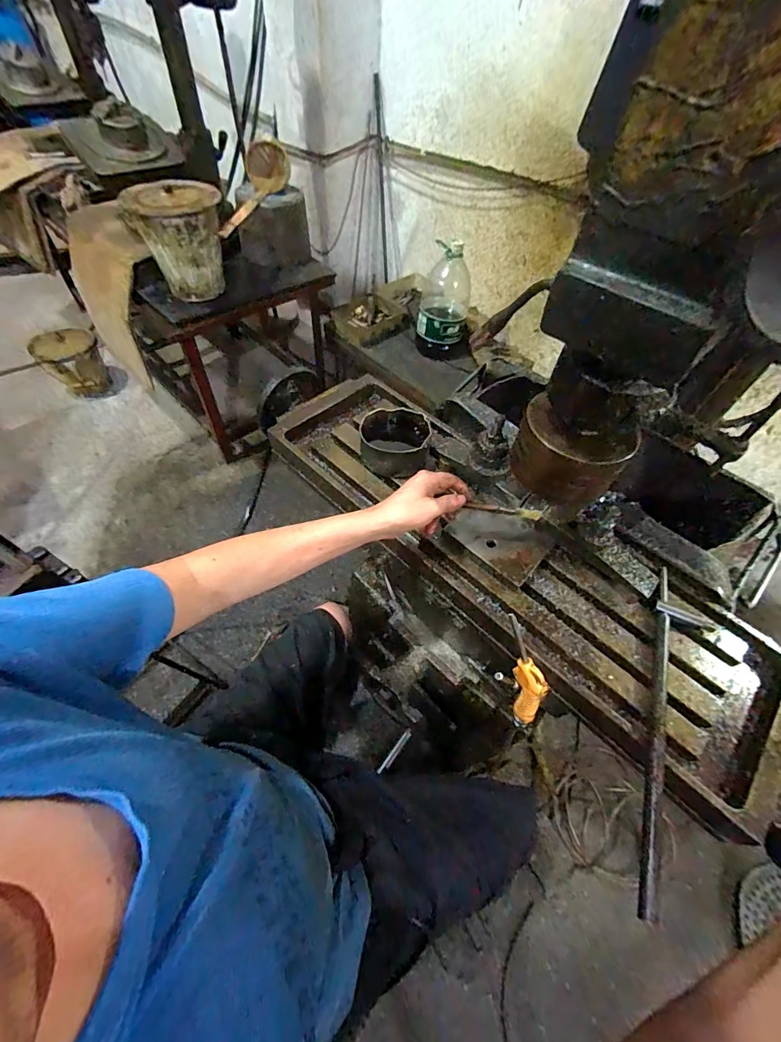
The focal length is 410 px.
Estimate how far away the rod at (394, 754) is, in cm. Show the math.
Edge pixels: (411, 730), (379, 774)
Physical size ≈ 8.3 cm
Size in pixels = √((411 - 379)² + (774 - 730)²) = 54 px
Depth = focal length · physical size / size in pixels = 410 · 8.3 / 54 = 63.0 cm
